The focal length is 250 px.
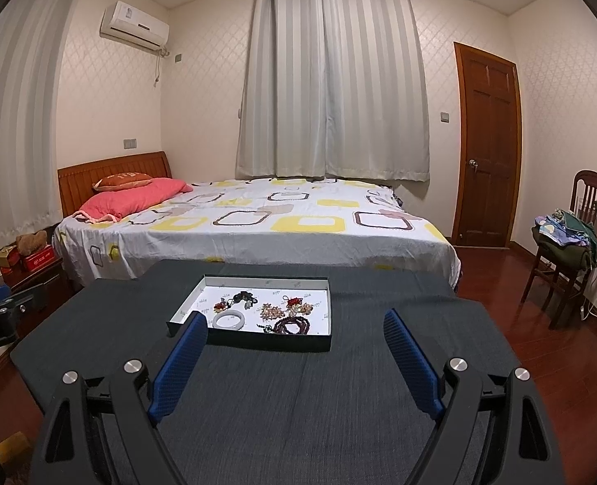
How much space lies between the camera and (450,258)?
733 mm

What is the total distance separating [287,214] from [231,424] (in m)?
0.864

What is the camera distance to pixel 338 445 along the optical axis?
0.244 meters

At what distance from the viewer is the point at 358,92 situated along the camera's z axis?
1763mm

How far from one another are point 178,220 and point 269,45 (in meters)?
1.807

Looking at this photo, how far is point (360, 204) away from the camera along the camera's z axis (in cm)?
123.2

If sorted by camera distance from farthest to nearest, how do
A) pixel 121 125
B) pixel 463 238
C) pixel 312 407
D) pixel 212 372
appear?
pixel 463 238 > pixel 121 125 > pixel 212 372 > pixel 312 407

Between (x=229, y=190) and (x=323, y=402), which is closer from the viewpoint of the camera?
(x=323, y=402)

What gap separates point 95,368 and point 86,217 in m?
1.226

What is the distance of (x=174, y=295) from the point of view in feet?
1.940

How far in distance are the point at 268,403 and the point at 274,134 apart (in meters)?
2.063

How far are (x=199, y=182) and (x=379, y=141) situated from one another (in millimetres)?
1718

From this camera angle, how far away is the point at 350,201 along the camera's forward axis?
4.286 feet

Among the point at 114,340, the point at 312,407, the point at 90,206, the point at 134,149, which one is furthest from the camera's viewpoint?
the point at 134,149

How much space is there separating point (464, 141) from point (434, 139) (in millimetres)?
319

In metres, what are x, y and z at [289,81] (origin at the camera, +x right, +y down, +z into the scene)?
(-0.076, -1.351, 1.803)

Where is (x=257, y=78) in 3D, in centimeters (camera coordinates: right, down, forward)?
(-35.1, -143.5, 184.6)

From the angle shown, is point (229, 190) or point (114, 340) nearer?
point (114, 340)

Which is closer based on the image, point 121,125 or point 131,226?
point 131,226

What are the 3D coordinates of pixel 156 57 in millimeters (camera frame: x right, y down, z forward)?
(-1469, -1944, 1779)

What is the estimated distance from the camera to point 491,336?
1.273 ft

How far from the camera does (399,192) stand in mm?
2070

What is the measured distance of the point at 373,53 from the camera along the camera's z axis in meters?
1.621
